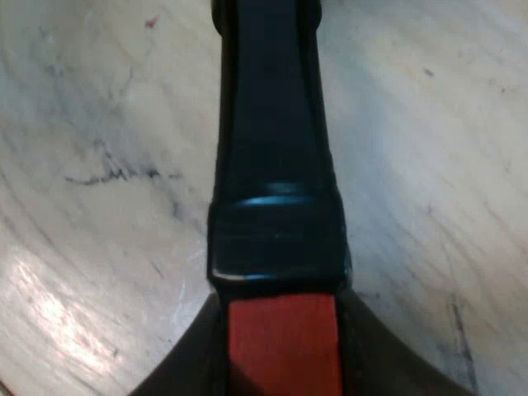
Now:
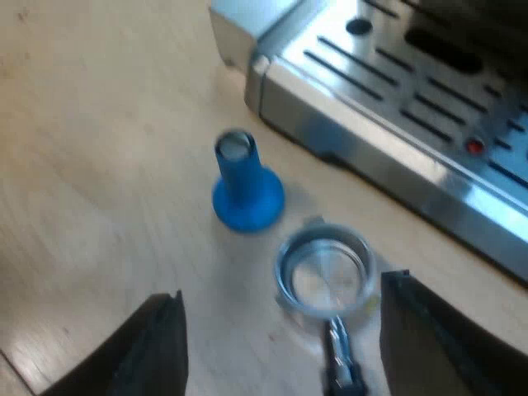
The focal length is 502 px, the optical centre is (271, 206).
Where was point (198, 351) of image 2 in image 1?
[29, 48]
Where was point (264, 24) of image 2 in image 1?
out of view
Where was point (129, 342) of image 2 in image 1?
on the gripper
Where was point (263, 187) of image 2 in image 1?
out of view
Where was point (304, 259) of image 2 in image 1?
out of view
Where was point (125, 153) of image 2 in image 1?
out of view
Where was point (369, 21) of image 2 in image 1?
out of view
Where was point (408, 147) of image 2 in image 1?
out of view
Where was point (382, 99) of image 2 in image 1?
out of view
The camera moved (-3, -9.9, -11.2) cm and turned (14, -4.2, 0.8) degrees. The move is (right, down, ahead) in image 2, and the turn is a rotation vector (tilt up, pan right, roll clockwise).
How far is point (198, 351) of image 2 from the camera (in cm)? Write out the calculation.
In image 1: (29, 48)
Lens distortion: small
Without the rotation = (29, 48) rotated by (-14, 4.2, -0.8) degrees = (81, 181)
Disparity in y = 181 - 351 = -170 px
Pixels from centre = 181 - 206 = -25 px
Depth = (focal length * move down - pixels from centre * move ahead) / disparity = (502 * (-9.9) - (-25) * (-11.2)) / (-170) = (-4969.8 - 280) / (-170) = -5249.8 / (-170) = 30.9 cm
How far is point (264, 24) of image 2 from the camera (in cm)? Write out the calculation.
In image 1: out of view, so can't triangulate
Depth ≈ 36.6 cm
